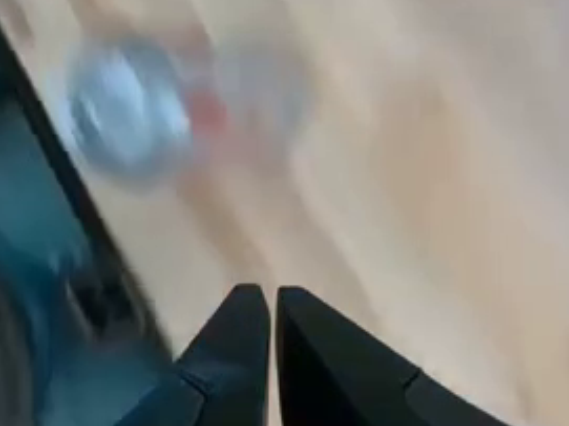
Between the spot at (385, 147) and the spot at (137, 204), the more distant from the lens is the spot at (137, 204).
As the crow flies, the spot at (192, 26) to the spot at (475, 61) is 164mm.
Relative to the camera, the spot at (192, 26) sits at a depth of 394mm.
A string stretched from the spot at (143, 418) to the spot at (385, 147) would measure 292mm.
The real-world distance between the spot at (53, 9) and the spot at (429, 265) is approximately 301mm.
